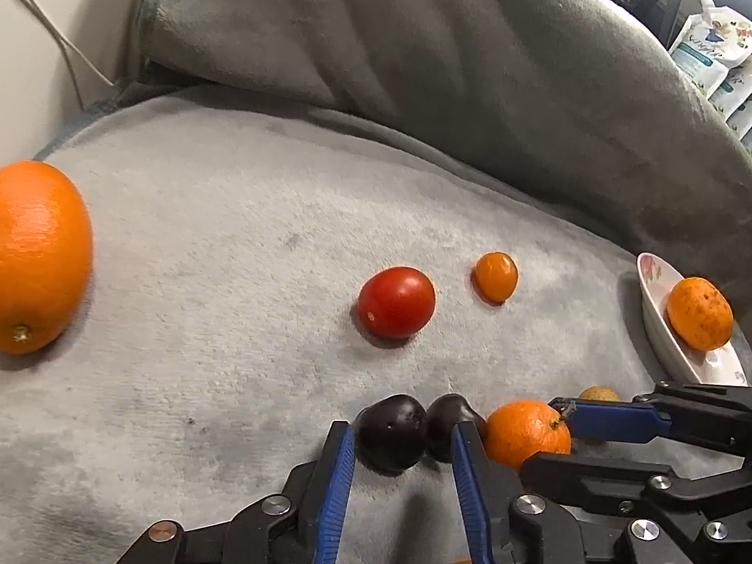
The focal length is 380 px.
Taking the tomato at (395, 305) as the reference point, is the large orange at (523, 430) to the right or to the left in the picture?
1. left
2. right
Answer: 2.
Is the measured width of the tomato at (395, 305) below 8 centimetres?
1. Yes
2. No
Answer: 1.
Judging by the image, which way, down or up, should the tomato at (395, 305) go to reach the large orange at (523, 430)?
1. up
2. down
Answer: 2.
